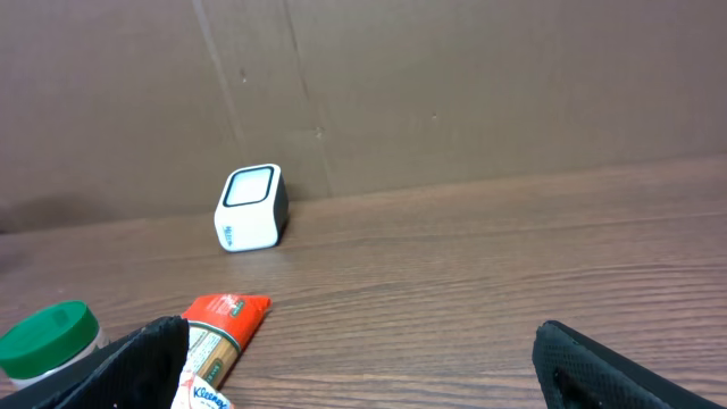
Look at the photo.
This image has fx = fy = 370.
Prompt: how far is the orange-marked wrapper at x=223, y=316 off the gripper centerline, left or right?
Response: 13.5 centimetres left

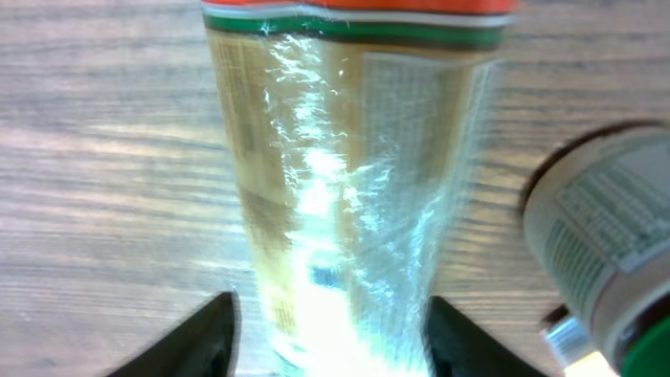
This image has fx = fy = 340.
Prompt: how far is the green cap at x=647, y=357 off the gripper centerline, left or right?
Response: 7.6 centimetres right

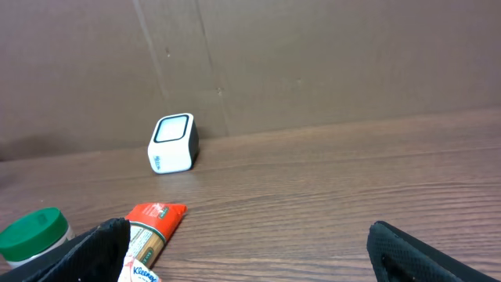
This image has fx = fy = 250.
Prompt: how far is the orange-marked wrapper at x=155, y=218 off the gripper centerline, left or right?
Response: 13.3 centimetres left

